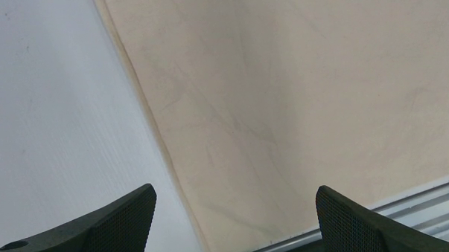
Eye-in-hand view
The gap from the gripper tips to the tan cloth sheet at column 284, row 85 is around one hundred ninety-two millimetres.
